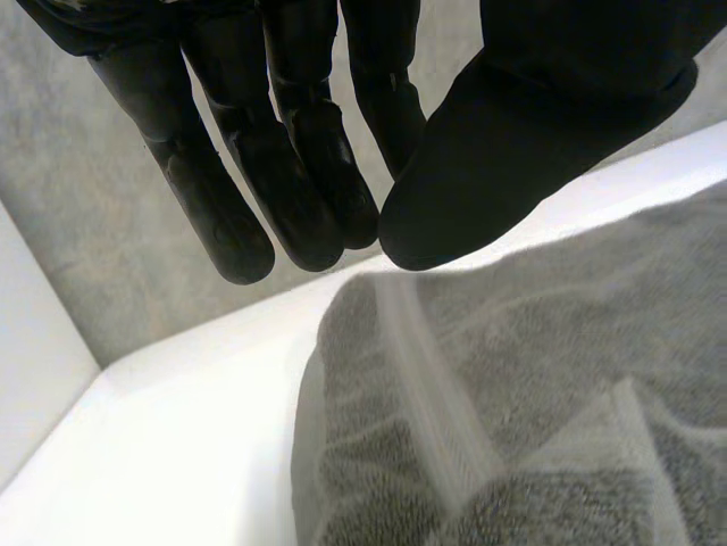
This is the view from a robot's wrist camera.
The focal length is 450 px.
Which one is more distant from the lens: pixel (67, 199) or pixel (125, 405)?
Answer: pixel (67, 199)
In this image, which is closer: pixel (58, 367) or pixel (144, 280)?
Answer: pixel (58, 367)
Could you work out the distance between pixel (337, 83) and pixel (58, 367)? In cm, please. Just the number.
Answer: 47.6
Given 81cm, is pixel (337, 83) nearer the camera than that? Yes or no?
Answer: Yes.
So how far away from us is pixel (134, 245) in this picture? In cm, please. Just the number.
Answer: 57.0
